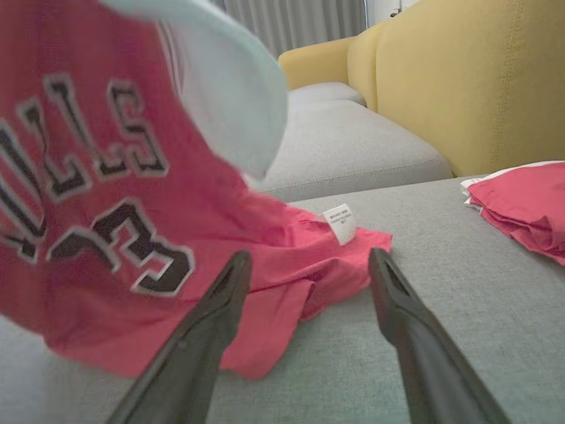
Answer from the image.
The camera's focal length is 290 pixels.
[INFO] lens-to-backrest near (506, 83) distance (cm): 45.2
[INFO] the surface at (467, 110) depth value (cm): 54.4
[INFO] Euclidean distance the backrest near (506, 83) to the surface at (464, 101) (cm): 9.9
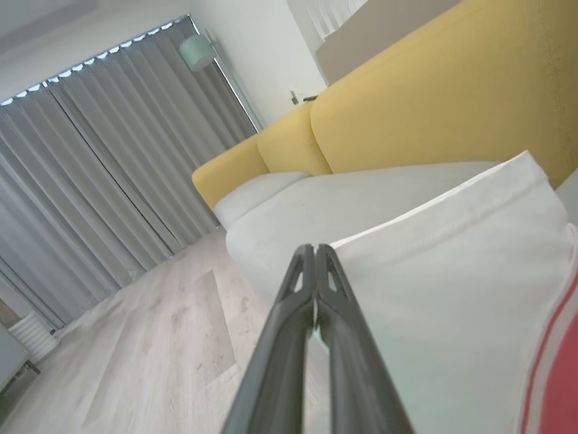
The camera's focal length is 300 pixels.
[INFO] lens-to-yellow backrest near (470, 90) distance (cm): 64.1
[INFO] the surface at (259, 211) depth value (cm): 127.0
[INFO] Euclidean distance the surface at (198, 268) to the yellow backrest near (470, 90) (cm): 215.5
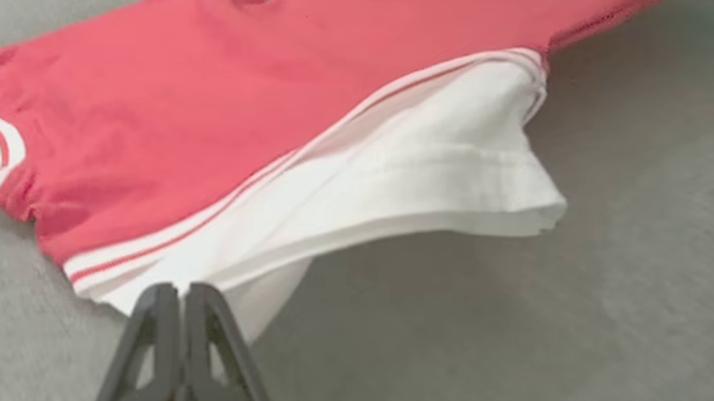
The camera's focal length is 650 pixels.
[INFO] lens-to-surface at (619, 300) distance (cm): 21.2
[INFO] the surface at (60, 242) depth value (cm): 19.6
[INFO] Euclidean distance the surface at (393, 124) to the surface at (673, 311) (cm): 10.0
